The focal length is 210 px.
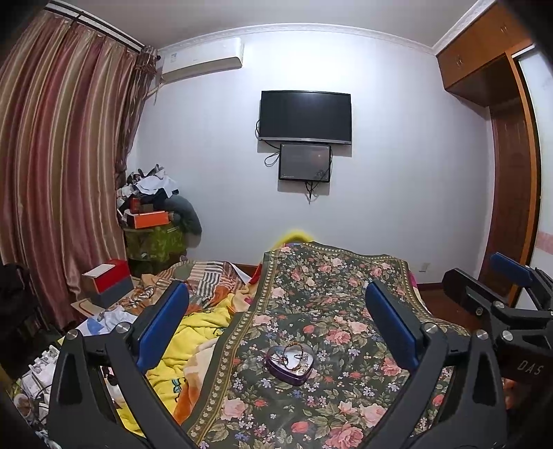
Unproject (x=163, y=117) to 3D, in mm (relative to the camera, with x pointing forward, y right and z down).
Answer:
(1694, -1118, -1039)

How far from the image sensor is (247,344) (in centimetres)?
42.7

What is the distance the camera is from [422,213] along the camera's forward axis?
157.2 cm

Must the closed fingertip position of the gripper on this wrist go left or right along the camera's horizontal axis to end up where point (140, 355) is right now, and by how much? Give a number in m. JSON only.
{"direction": "left", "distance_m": 0.057}

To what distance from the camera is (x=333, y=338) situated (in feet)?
1.42

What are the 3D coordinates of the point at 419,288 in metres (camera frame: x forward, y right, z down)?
(1.692, 1.411, 0.652)

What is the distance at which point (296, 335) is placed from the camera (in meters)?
0.47

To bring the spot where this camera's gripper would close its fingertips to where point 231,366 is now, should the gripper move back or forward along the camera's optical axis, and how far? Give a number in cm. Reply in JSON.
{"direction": "forward", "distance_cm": 24.1}

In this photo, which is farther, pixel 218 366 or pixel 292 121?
pixel 292 121

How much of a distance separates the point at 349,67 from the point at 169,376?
2.21 meters

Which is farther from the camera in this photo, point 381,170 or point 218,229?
point 218,229

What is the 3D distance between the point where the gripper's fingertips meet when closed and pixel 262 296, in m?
0.66

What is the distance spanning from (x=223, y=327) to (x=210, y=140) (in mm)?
1570

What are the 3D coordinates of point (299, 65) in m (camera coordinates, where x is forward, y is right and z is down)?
(1.468, 0.191, -1.356)

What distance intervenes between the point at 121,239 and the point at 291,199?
1.47 m

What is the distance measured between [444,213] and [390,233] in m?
0.63

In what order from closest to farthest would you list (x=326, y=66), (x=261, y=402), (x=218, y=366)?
(x=261, y=402) < (x=218, y=366) < (x=326, y=66)

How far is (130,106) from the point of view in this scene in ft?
4.80

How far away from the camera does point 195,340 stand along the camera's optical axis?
0.48m

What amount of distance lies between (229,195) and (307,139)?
0.78 m

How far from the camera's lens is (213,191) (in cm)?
176.2

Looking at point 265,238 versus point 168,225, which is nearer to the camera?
point 168,225

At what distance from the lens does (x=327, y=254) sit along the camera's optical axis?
1.03 m

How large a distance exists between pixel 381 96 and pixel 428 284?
184.1 centimetres

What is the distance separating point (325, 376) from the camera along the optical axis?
34.2 cm

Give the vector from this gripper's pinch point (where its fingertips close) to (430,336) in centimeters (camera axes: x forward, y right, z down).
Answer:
(-6.4, 6.9, 1.6)

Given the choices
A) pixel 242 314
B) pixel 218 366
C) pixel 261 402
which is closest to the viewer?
pixel 261 402
